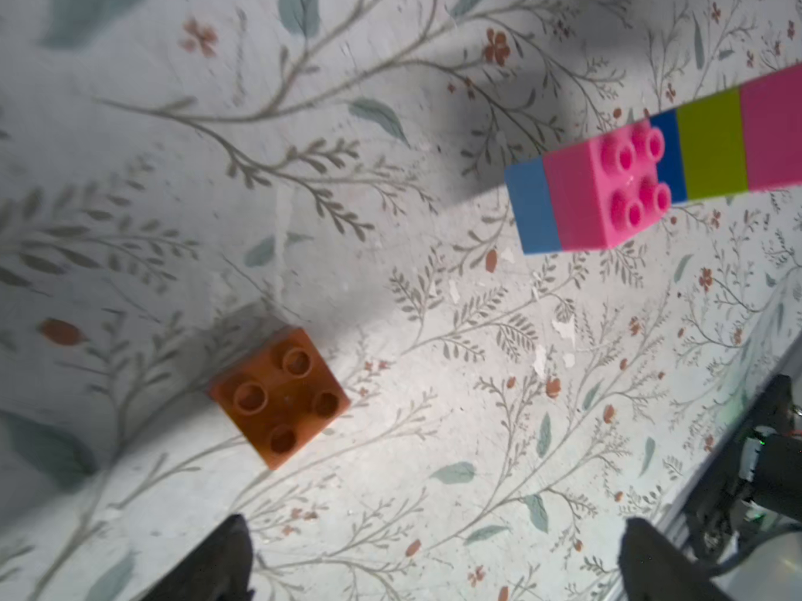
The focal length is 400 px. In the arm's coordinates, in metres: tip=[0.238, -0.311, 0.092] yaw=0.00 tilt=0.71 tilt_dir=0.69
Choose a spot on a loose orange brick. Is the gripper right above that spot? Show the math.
Loose orange brick: at (279, 398)
Spot straight below the gripper: (343, 443)
Gap right in the image ≈ -0.027 m
Gap up in the image ≈ 0.024 m
Image right, in the arm's axes = (cos(yaw), sin(yaw)) = (cos(0.00), sin(0.00)) = (1.000, 0.000)
Image up, in the arm's axes = (-sin(yaw), cos(yaw)) = (0.000, 1.000)
Move = gap right × image right + gap up × image up = -0.027 × (1.000, 0.000) + 0.024 × (0.000, 1.000) = (-0.027, 0.024) m
Goal = tip + move = (0.238, -0.311) + (-0.027, 0.024) = (0.211, -0.287) m
Length of the move = √((-0.027)² + 0.024²) = 0.036 m
Lined up (within 0.02 m)? 0.036 ≥ 0.02, so no
